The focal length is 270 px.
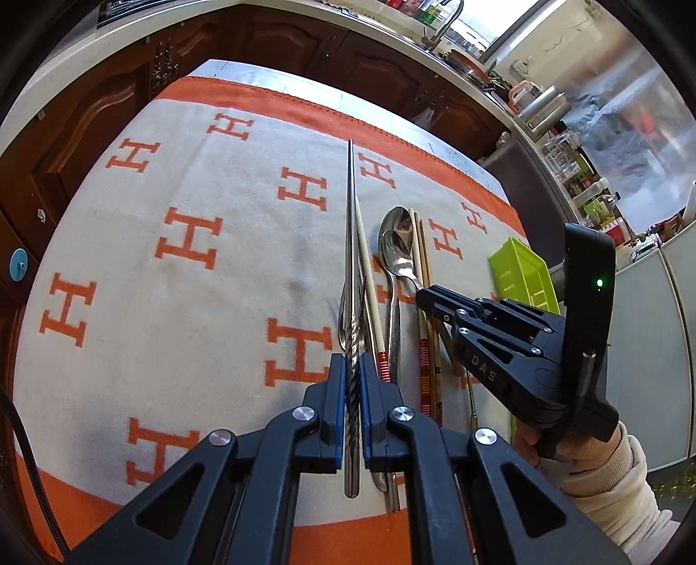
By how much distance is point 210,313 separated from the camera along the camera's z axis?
0.509ft

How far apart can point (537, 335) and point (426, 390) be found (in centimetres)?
9.9

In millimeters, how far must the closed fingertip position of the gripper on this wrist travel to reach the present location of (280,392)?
55

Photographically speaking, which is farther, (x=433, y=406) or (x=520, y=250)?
(x=520, y=250)

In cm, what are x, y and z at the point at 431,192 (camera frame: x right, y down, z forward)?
(11.5, -13.8, 32.9)

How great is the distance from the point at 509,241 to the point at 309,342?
28.4 centimetres

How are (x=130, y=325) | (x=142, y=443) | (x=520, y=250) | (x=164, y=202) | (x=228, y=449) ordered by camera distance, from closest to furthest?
(x=228, y=449) < (x=142, y=443) < (x=130, y=325) < (x=164, y=202) < (x=520, y=250)

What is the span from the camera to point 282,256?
19.4 centimetres

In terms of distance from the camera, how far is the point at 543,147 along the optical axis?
742 millimetres

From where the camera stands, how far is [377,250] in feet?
0.782

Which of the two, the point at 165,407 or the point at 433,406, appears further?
the point at 433,406

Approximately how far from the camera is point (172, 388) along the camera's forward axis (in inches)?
4.99

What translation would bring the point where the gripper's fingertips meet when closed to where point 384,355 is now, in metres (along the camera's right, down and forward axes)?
(0.028, 0.010, 0.063)

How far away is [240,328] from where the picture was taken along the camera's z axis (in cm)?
16.1

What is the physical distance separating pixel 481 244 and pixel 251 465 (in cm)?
37.3

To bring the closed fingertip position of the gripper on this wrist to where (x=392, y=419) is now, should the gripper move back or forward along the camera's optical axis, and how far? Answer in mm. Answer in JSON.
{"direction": "back", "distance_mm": 53}

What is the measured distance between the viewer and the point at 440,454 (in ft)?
0.200

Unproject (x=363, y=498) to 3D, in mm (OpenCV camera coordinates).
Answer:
(12, 142, 147)

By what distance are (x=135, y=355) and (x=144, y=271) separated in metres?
0.056

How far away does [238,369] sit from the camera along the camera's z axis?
15.0cm

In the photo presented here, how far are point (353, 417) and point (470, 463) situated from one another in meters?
0.057

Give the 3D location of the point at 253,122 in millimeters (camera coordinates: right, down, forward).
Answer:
(-103, -191, 238)

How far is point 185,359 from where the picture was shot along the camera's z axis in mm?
137

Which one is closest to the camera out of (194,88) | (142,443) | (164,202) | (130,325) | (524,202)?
(142,443)

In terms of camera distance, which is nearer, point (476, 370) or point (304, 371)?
point (476, 370)

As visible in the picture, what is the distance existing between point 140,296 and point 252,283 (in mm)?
80

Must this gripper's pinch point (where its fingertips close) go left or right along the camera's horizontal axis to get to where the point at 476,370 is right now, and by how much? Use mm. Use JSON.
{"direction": "right", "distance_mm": 76}
